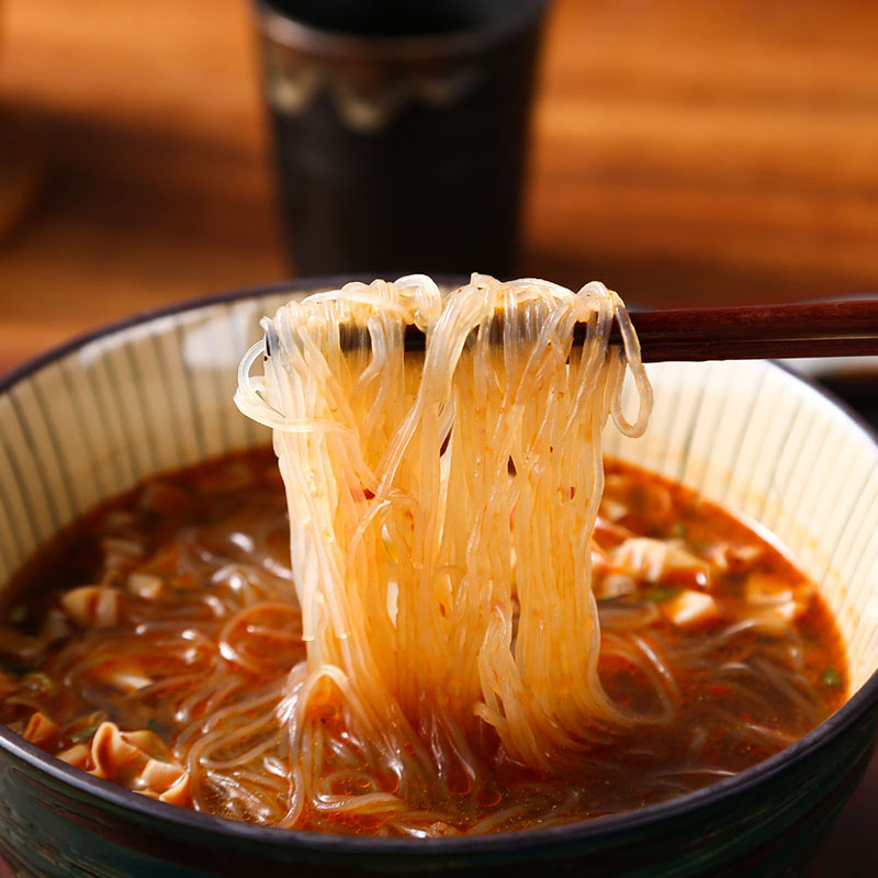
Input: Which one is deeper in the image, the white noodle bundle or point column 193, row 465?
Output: Looks like point column 193, row 465.
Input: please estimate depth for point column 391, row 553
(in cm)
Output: The depth is 41.6 cm.
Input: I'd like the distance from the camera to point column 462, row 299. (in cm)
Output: I'd say 38.9 cm.
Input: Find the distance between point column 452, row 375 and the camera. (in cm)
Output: Approximately 39.4 cm.
